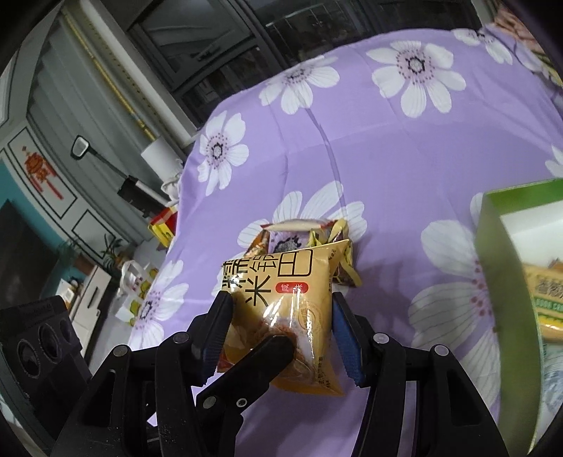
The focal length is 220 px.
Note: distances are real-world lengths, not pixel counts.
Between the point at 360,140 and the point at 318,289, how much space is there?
1.292 feet

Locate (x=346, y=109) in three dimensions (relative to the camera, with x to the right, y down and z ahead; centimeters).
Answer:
(14.7, -29.0, 40.2)

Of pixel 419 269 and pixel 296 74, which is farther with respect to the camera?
pixel 296 74

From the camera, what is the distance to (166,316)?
0.343 metres

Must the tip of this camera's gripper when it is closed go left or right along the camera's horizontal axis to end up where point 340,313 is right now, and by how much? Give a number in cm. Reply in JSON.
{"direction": "right", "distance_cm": 2.6}

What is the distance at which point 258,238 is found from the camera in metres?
0.285

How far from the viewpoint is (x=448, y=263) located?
17.5cm

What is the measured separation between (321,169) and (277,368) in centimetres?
37.3

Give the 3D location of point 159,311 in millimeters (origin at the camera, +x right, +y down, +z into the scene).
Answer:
(-233, 137, 360)

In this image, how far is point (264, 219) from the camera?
0.390m

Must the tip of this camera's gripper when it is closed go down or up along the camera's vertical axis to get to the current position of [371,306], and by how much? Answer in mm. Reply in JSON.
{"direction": "down", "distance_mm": 29}

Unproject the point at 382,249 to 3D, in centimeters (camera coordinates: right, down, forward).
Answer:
(11.8, 1.0, 23.2)

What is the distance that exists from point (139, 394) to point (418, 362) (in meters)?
0.102

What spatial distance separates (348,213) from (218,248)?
246 millimetres

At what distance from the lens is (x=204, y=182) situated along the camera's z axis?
641 millimetres

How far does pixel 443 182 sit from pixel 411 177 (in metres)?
0.053

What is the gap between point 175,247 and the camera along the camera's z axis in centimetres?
49.8

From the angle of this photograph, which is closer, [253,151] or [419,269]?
[419,269]

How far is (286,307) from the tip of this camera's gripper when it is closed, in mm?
24

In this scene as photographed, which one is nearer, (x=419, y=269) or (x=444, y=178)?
(x=419, y=269)

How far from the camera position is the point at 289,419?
155 millimetres

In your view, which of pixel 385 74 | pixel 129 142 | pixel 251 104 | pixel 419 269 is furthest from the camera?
pixel 129 142

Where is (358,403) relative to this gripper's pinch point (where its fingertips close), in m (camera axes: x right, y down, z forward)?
(0.067, 0.104, 0.010)

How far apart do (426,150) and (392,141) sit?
0.075 metres

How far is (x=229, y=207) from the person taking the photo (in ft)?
1.596

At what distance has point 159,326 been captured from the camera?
0.334 m

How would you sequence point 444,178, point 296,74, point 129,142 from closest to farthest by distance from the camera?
point 444,178, point 296,74, point 129,142
